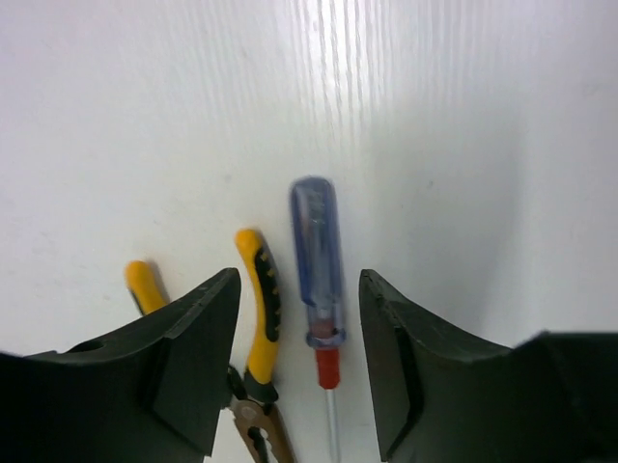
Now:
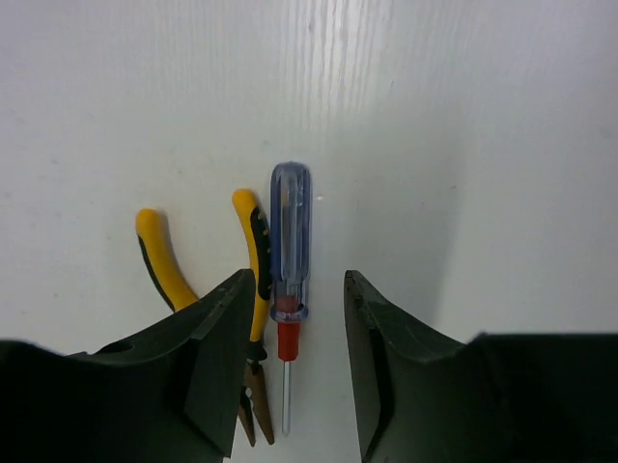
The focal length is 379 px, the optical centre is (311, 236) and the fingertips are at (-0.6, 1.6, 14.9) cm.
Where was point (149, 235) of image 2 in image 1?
[141, 288]
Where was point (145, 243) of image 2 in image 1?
[138, 296]
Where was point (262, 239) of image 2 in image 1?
[266, 280]
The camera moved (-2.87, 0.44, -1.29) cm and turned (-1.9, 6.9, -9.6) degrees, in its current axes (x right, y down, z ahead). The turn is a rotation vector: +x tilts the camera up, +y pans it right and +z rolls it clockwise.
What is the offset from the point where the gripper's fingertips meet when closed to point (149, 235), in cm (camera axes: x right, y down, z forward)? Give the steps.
Match in image 1: (141, 288)
Lens distortion: small
With the camera's turn undone = (141, 288) rotated by (1.9, -6.9, 9.6) degrees = (78, 243)
Parallax in x = 78 - 149 = -71 px
Pixels from centre = 78 - 311 = -233 px
Depth = (focal length * move right - pixels from centre * move ahead) / parallax = (379 * (-2.87) - (-233) * (-1.29)) / (-71) = (-1087.73 - 300.57) / (-71) = -1388.3 / (-71) = 19.6 cm
Right of the camera = (x - centre x) * depth / focal length = (149 - 311) * 19.6 / 379 = -8.4 cm
Down from the camera = (y - centre y) * depth / focal length = (235 - 236) * 19.6 / 379 = -0.1 cm
Offset = (right, down, depth) - fingertips = (-8.4, -0.1, 19.6) - (-0.6, 1.6, 14.9) = (-7.8, -1.7, 4.7) cm
Would the fingertips close on that exact spot? no
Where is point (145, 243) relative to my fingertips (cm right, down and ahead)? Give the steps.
Match in image 1: (138, 296)
Lens distortion: small
With the camera's turn undone = (138, 296) rotated by (1.9, -6.9, 9.6) degrees = (73, 251)
Parallax in x = 73 - 145 = -72 px
Pixels from centre = 73 - 311 = -238 px
Depth = (focal length * move right - pixels from centre * move ahead) / parallax = (379 * (-2.87) - (-238) * (-1.29)) / (-72) = (-1087.73 - 307.02) / (-72) = -1394.75 / (-72) = 19.4 cm
Right of the camera = (x - centre x) * depth / focal length = (145 - 311) * 19.4 / 379 = -8.5 cm
Down from the camera = (y - centre y) * depth / focal length = (243 - 236) * 19.4 / 379 = 0.4 cm
Offset = (right, down, depth) - fingertips = (-8.5, 0.4, 19.4) - (-0.6, 1.6, 14.9) = (-7.9, -1.2, 4.5) cm
Would the fingertips close on that exact spot? no
